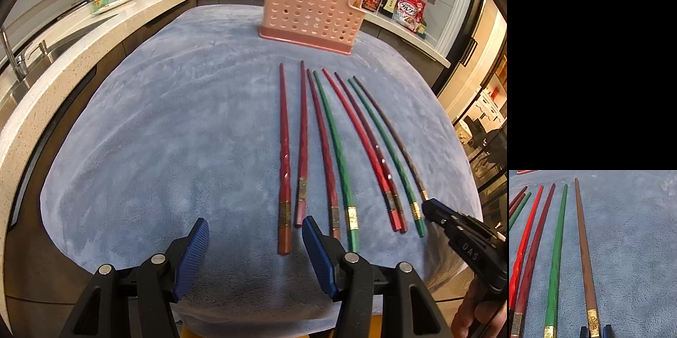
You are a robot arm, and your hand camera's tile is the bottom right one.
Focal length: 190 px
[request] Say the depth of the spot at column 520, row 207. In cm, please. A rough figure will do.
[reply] 25 cm
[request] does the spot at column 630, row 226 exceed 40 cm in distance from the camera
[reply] no
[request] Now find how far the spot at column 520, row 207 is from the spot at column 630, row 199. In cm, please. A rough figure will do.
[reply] 15 cm
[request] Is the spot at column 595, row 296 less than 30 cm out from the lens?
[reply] yes
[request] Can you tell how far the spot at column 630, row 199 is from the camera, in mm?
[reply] 206 mm
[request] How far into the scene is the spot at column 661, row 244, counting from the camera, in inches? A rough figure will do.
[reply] 6 in
